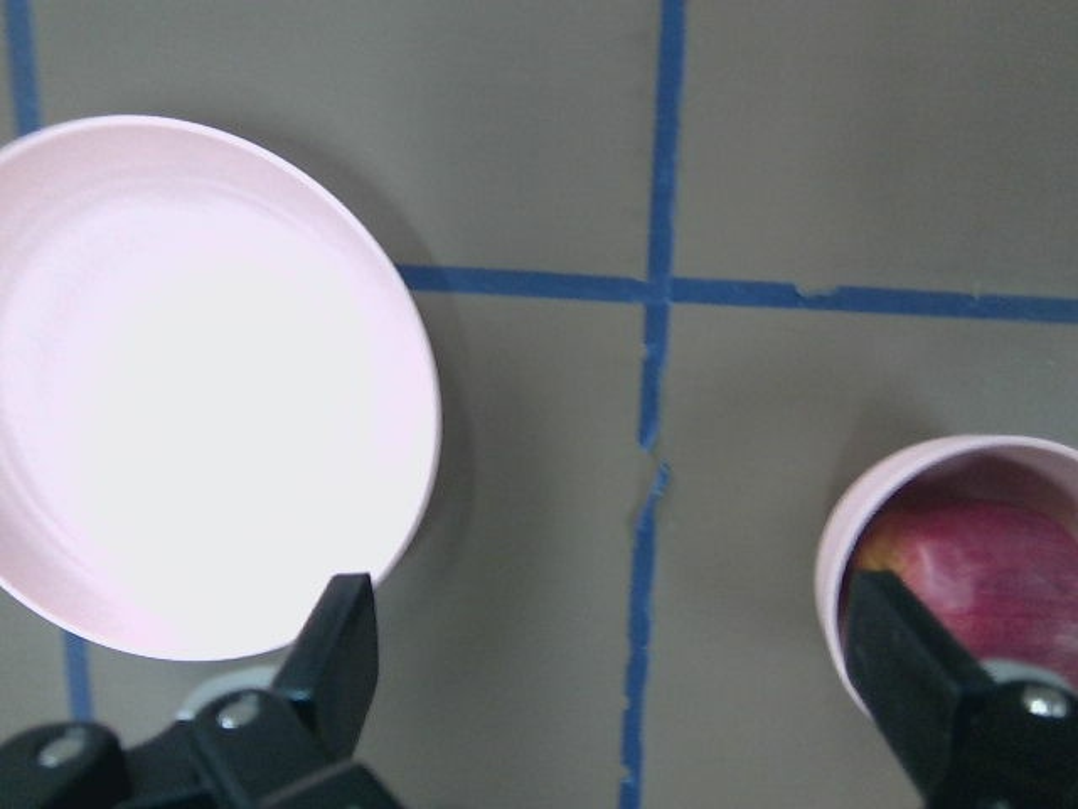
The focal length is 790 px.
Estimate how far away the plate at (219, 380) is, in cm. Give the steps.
Real span: about 19.6 cm
Opposite edges: (219, 132), (219, 658)
Span in pixels = 658 - 132 = 526 px
Depth = focal length * real span / span in pixels = 790 * 19.6 / 526 = 29.4 cm
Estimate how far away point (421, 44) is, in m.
0.292
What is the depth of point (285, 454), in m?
0.313
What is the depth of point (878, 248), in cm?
30.8
